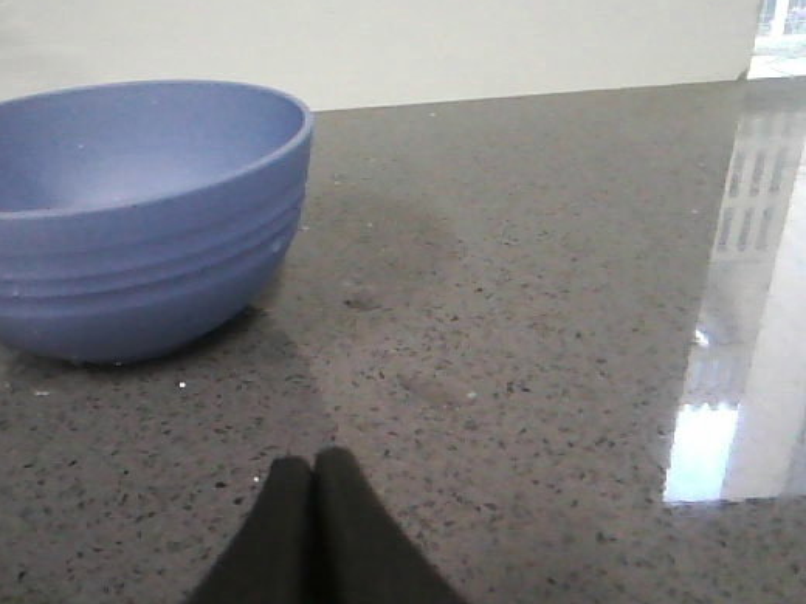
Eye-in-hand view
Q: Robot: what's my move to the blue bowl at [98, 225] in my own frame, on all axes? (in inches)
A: 2.2 in to the left; 0.8 in up; 3.8 in forward.
